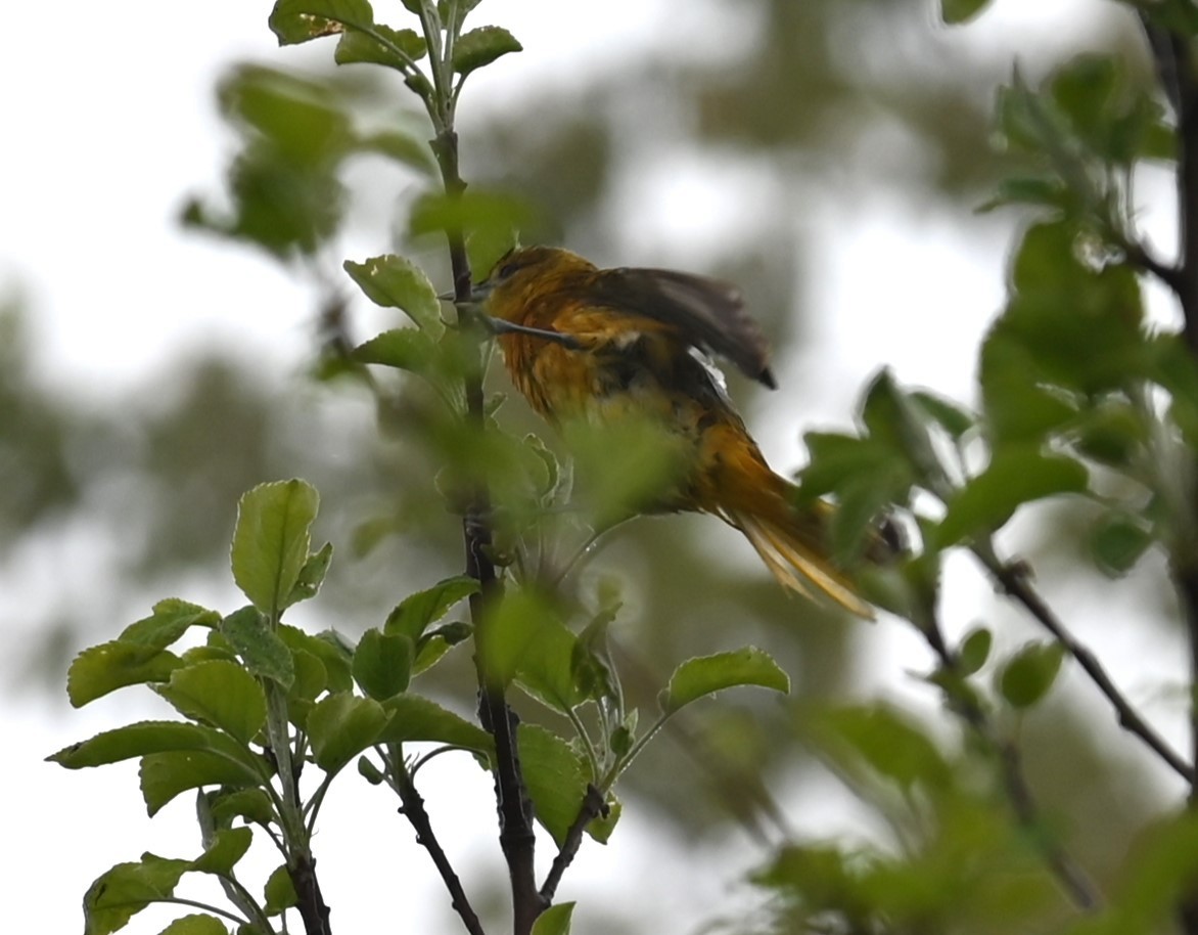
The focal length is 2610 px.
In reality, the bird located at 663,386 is 0.057 m wide.
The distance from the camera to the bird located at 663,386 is 0.808 m.
